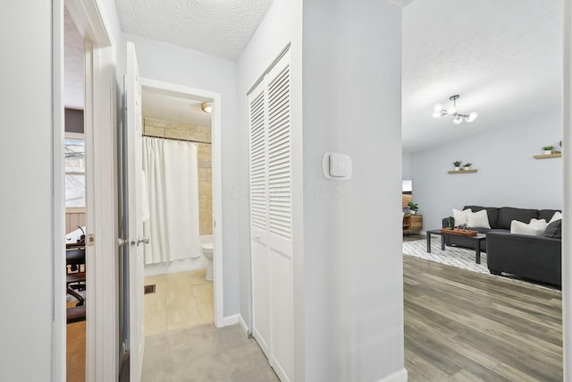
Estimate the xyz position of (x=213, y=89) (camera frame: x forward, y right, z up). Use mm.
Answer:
(2291, -642, 890)

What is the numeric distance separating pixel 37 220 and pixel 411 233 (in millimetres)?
7859

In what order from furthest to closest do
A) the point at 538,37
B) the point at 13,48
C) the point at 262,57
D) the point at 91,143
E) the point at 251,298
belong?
the point at 538,37, the point at 251,298, the point at 262,57, the point at 91,143, the point at 13,48

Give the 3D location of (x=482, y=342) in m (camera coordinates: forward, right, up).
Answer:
(2.02, 1.52, -1.17)

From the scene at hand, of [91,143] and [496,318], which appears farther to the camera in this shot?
[496,318]

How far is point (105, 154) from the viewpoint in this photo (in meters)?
1.49

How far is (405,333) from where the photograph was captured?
2.18 metres

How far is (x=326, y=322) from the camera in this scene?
1.35 m

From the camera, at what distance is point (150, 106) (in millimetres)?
3314

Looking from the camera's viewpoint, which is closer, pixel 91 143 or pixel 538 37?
pixel 91 143

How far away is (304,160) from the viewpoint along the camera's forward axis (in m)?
1.30

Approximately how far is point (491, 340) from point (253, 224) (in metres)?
2.08

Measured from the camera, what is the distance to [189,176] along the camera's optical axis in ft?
13.1

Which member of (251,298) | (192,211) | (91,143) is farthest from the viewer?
(192,211)

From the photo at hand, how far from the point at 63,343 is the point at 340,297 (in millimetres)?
1147

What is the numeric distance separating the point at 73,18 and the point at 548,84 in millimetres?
5796

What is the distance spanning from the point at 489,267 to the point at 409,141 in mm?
3715

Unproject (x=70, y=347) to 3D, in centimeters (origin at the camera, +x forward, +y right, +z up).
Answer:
(198, -165, -119)

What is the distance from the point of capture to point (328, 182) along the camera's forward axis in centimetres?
136

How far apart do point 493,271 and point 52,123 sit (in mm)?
4687

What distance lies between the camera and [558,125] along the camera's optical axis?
5086mm

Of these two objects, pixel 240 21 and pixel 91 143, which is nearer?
pixel 91 143

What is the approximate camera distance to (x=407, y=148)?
23.9ft
